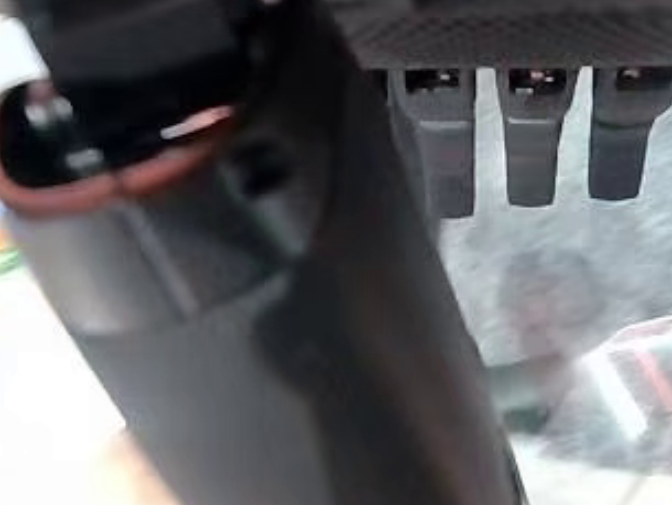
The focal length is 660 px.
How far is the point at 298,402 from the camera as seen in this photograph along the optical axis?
0.077 metres

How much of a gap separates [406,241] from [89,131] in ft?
0.112

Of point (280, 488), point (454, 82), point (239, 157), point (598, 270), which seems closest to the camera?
point (239, 157)

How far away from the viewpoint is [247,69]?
0.208ft

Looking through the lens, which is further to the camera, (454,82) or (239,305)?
(454,82)

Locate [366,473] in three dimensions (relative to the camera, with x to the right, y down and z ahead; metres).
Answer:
(0.004, 0.027, 0.083)

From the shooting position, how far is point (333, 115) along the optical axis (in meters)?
0.069

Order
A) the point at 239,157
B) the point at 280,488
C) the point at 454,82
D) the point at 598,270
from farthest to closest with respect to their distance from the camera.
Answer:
the point at 598,270
the point at 454,82
the point at 280,488
the point at 239,157

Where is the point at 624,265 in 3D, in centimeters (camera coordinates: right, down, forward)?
(29.7, 1.3, 64.5)

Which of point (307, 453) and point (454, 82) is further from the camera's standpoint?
point (454, 82)

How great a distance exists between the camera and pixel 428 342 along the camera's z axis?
0.272ft

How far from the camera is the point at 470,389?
0.297ft

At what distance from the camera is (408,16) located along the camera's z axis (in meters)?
0.072

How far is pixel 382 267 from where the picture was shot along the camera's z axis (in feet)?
0.250

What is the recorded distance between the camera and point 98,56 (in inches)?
2.50

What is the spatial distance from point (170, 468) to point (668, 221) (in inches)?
24.55

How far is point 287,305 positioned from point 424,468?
0.030 metres

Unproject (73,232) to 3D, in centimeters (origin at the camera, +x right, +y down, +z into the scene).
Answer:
(-2.3, -0.2, 6.8)

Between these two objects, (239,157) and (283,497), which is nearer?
(239,157)

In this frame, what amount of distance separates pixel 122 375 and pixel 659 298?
0.654 m

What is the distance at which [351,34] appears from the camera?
0.257ft

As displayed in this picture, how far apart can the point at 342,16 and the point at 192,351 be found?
0.128ft

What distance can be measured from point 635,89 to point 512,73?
0.080 ft
